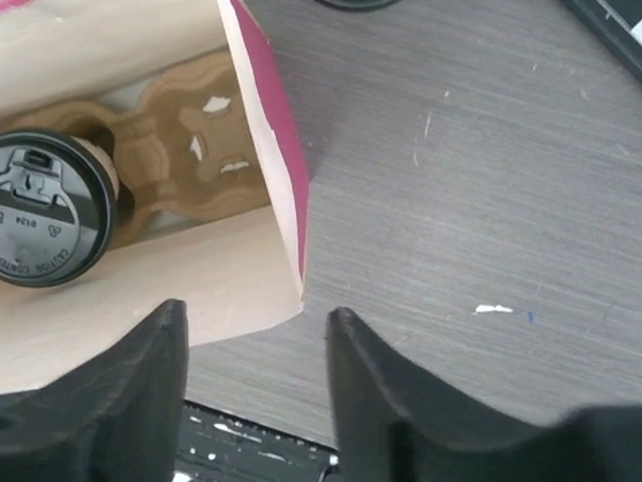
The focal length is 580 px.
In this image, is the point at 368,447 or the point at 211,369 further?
the point at 211,369

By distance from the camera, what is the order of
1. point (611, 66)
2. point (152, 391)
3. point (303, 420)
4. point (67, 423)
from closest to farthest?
point (67, 423) < point (152, 391) < point (611, 66) < point (303, 420)

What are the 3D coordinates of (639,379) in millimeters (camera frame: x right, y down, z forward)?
(245, 107, 470)

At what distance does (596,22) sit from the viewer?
40.2 centimetres

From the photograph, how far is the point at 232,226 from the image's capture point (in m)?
0.359

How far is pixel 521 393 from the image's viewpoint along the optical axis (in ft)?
1.548

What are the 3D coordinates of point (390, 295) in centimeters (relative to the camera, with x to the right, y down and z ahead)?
(5.3, 4.2, 45.6)

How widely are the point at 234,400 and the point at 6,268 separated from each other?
0.225 meters

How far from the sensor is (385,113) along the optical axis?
0.430 metres

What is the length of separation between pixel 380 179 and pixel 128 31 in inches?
9.15

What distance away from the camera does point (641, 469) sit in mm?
34

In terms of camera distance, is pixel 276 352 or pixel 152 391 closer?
pixel 152 391

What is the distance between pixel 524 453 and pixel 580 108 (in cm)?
43.7

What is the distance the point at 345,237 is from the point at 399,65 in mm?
131

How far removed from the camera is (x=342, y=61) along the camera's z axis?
0.423m

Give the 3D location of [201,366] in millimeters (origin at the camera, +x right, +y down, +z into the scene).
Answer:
(-98, 102, 466)

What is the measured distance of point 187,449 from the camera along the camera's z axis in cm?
47.8

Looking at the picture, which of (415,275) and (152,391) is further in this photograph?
(415,275)

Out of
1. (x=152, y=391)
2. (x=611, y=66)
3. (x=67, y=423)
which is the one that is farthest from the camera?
(x=611, y=66)

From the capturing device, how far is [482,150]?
17.16 inches

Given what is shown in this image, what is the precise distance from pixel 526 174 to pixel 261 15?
224 millimetres

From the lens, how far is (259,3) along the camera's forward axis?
1.361ft

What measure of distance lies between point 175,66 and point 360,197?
0.162m
